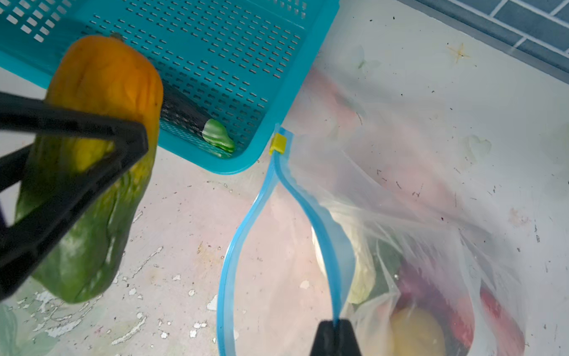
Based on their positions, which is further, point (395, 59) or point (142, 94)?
point (395, 59)

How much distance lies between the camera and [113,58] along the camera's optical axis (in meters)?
0.141

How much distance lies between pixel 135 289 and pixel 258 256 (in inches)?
5.49

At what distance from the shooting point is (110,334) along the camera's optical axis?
349 millimetres

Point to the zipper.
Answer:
(222, 310)

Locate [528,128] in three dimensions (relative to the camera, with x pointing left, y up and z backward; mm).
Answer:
(-352, 67, -357)

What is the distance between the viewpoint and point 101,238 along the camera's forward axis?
5.85 inches

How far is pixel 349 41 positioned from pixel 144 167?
342mm

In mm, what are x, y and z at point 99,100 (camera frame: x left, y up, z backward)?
(79, 32, -139)

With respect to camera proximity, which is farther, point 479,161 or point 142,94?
point 479,161

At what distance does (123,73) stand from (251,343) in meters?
0.295

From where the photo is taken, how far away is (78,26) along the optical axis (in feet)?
1.366

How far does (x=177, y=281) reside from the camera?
0.354 metres

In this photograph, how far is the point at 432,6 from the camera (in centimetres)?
41.6

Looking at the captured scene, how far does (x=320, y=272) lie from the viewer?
1.127ft

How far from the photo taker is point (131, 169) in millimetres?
145

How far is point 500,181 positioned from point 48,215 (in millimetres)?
443

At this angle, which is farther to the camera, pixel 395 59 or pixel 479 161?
pixel 395 59
